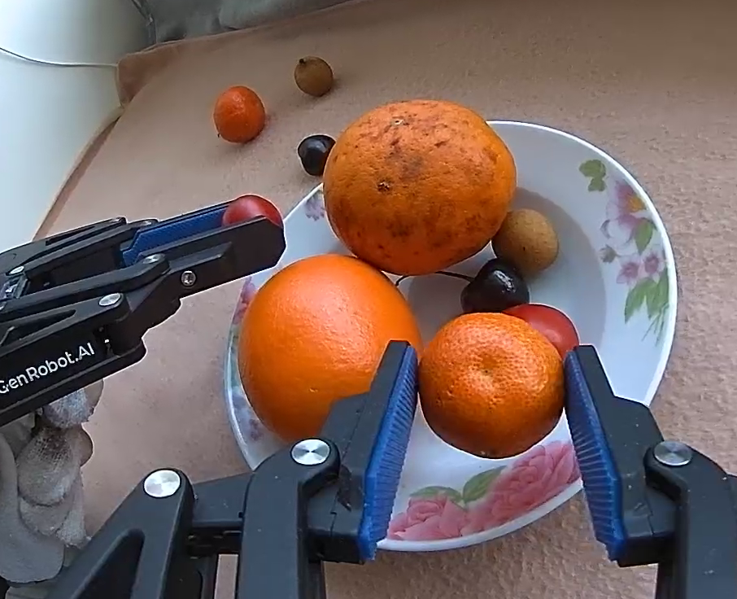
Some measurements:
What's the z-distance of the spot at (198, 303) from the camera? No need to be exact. about 0.29 m
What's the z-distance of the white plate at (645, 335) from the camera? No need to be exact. about 0.13 m
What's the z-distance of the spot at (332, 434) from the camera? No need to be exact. about 0.09 m
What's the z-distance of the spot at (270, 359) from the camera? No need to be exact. about 0.15 m
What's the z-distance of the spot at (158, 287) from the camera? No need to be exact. about 0.15 m
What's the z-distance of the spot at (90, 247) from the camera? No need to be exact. about 0.18 m
